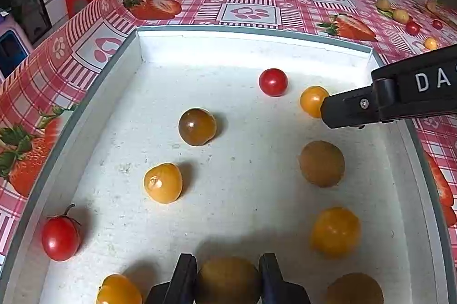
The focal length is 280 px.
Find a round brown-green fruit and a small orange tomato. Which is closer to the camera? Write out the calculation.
Round brown-green fruit: pixel (227, 286), depth ≈ 10.2 cm
Small orange tomato: pixel (312, 101), depth ≈ 17.8 cm
Comparison: 10.2 < 17.8
Closer: round brown-green fruit
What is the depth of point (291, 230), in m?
0.143
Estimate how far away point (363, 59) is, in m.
0.202
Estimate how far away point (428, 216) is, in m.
0.122
